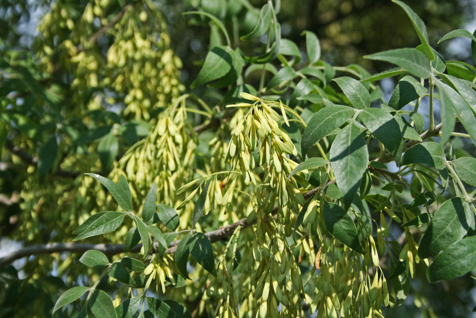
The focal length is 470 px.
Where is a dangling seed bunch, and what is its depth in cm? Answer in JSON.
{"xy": [160, 157], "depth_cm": 47.1}
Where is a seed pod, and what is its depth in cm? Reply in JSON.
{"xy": [379, 295], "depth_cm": 37.1}
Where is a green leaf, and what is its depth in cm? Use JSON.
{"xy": [348, 161], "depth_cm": 32.3}
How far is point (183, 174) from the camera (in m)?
0.48
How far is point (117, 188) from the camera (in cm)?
40.1
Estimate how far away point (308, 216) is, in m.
0.36
